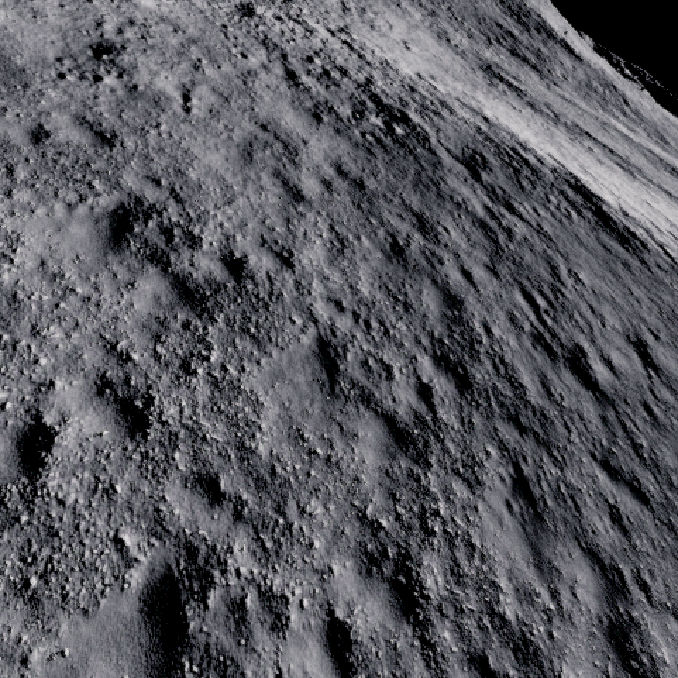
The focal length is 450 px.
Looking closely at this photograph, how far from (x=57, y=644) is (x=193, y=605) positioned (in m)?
1.24

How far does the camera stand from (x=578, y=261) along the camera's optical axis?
14139 millimetres

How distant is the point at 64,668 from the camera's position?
420 cm

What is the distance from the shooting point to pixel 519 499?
7584mm

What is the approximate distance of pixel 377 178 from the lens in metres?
12.3

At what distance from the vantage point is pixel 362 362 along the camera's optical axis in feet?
26.0

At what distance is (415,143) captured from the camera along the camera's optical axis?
15188 millimetres

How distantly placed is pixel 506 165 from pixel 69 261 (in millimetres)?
16254

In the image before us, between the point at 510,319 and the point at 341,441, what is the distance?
5.87m

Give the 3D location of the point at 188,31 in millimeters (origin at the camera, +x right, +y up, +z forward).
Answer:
(-4484, 9146, 13357)

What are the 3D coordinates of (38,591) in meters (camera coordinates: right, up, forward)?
(-2.91, -2.45, 4.43)

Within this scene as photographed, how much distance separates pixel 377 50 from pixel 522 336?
20516 millimetres

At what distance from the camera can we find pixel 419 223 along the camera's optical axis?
11.6 m

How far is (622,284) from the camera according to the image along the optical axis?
564 inches

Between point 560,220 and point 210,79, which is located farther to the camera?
point 560,220

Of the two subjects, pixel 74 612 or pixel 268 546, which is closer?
pixel 74 612

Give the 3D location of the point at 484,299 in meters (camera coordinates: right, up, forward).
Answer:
(3.44, 0.94, 10.65)

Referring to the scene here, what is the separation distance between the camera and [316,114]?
13.2m

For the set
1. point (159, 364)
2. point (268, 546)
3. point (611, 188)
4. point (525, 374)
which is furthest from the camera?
point (611, 188)

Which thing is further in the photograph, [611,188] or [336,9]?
[336,9]

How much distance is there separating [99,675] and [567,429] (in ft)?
27.8

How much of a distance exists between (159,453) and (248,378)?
166cm

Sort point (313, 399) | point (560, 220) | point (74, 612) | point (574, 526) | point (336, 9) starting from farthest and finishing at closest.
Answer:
1. point (336, 9)
2. point (560, 220)
3. point (574, 526)
4. point (313, 399)
5. point (74, 612)
